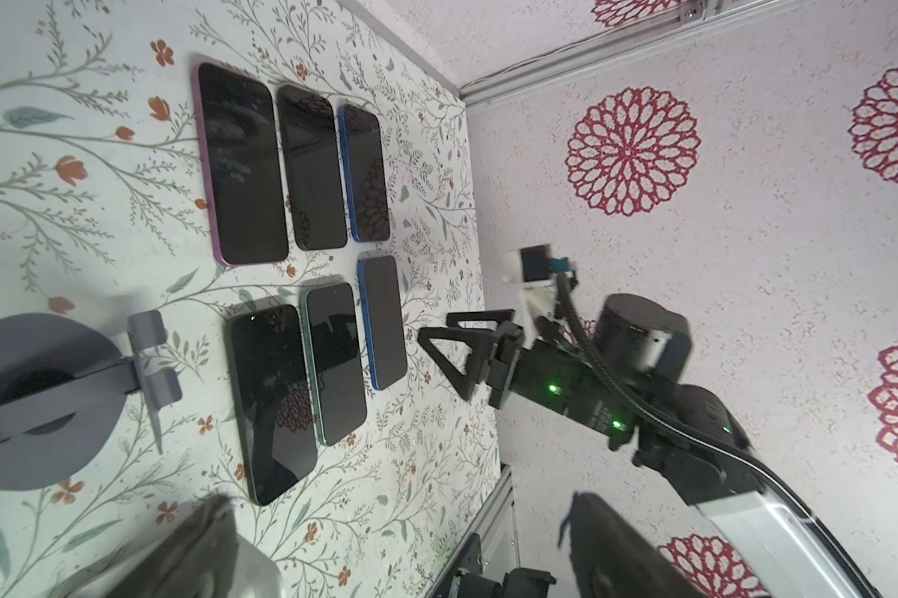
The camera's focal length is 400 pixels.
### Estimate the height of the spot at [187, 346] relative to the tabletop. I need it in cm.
0.0 cm

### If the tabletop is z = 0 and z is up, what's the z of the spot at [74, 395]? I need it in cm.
2.4 cm

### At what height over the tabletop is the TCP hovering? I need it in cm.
23.2 cm

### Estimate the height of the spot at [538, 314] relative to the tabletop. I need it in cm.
19.3 cm

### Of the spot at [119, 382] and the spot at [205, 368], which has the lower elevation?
the spot at [205, 368]

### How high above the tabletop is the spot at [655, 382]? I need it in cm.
28.5 cm

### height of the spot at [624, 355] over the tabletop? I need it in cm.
26.4 cm

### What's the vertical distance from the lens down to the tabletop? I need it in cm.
28.5 cm

